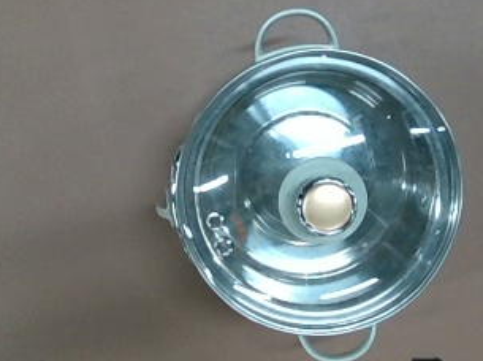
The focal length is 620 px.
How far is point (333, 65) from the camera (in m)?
0.522
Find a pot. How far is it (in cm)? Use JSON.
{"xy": [317, 203], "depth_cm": 45.5}
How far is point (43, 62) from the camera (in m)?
0.616
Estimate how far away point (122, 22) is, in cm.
61.6
